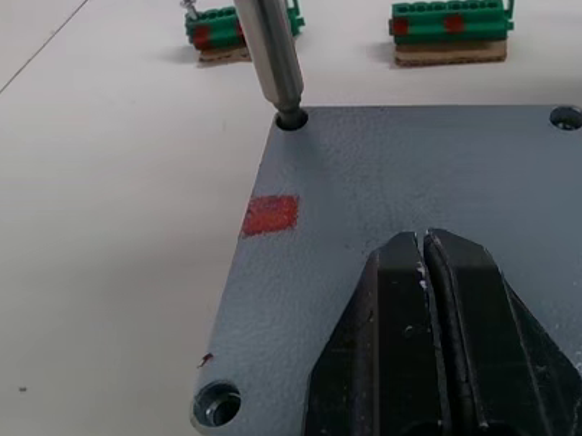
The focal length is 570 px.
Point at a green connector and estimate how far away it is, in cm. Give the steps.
Location: (473, 19)
Edge pixels: (389, 21), (512, 15)
Apparent size = √((512 - 389)² + (21 - 15)²) = 123 px
Physical size ≈ 4.9 cm
Distance = focal length · physical size / apparent size = 570 · 4.9 / 123 = 22.7 cm
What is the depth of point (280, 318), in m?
0.10
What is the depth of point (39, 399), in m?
0.16
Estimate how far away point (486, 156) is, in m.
0.12
